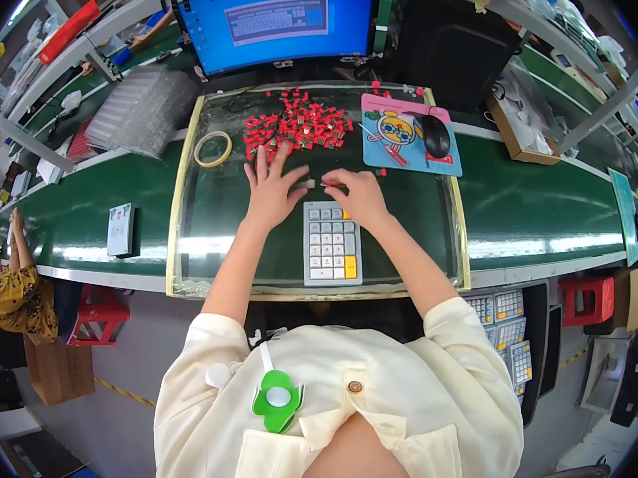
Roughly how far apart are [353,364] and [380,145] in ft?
1.310

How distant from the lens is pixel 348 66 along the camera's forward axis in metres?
0.629

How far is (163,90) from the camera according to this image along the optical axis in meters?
0.484

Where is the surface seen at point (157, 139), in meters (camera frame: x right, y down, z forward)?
(-0.457, -0.285, 0.550)

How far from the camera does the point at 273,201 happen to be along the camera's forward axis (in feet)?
1.274

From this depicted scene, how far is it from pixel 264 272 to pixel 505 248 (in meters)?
0.810

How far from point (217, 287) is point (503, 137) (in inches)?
33.85

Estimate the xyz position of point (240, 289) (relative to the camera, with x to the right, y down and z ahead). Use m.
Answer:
(-0.119, 0.076, 0.354)

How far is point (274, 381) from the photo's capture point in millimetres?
225

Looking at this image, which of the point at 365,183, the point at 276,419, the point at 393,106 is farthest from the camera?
the point at 393,106

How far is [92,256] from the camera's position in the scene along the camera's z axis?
0.530 metres

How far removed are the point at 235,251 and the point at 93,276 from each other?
58.6cm

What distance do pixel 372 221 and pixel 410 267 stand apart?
0.094 meters

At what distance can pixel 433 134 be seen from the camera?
17.44 inches

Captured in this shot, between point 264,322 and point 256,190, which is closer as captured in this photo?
point 256,190

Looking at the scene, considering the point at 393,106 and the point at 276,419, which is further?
the point at 393,106

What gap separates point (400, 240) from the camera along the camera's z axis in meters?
0.368

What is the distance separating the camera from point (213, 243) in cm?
54.3

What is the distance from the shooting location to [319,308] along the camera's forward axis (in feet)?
2.149

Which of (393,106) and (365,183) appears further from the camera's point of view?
(393,106)

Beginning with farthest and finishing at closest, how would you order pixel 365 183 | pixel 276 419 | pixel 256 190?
pixel 256 190, pixel 365 183, pixel 276 419

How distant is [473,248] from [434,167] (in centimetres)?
23.7

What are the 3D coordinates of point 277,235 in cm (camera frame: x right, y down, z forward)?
(-14.9, -1.3, 87.4)
